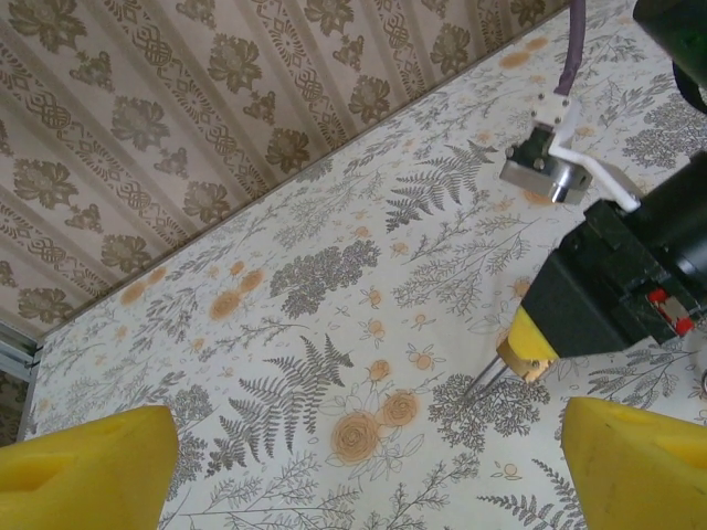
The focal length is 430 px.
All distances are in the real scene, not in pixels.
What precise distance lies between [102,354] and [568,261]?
1.769ft

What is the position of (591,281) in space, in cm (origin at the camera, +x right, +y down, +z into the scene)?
(11.9, 0.8, 21.7)

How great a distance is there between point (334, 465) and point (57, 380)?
413 millimetres

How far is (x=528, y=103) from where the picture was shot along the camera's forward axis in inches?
20.24

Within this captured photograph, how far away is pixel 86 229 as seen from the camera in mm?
588

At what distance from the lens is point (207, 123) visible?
56.6cm

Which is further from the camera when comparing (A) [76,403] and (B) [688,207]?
(A) [76,403]

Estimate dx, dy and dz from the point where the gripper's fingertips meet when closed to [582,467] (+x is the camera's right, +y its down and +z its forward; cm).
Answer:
(4.3, 0.6, -0.9)

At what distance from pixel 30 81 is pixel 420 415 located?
0.538 metres

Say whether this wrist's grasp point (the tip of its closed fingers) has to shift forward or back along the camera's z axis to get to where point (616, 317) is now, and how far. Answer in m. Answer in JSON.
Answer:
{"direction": "forward", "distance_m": 0.116}

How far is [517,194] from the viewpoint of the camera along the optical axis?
1.409 feet

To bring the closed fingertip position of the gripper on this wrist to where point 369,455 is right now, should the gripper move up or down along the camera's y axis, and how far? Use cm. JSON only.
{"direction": "down", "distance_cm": 10.8}

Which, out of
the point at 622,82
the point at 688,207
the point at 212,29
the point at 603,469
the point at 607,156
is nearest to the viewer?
the point at 603,469

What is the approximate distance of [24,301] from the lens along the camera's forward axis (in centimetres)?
61.5

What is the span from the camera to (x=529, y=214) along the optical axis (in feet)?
1.334

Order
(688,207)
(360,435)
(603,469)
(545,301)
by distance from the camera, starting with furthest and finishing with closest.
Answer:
(360,435) → (545,301) → (688,207) → (603,469)

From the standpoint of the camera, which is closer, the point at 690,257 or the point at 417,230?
the point at 690,257

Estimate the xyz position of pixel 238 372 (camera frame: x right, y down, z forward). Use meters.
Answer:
(-0.118, 0.106, 0.424)

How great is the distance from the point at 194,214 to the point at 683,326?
60.0cm

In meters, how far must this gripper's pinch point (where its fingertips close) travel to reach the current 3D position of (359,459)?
0.255

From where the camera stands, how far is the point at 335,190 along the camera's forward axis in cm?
55.7

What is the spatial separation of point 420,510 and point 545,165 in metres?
0.232

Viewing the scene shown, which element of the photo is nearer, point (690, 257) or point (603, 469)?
point (603, 469)

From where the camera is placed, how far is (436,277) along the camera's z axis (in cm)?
40.3

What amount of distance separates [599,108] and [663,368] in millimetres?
304

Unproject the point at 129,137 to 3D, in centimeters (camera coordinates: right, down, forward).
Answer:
(-28.8, -16.3, 54.1)

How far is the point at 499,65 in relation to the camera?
1.943 feet
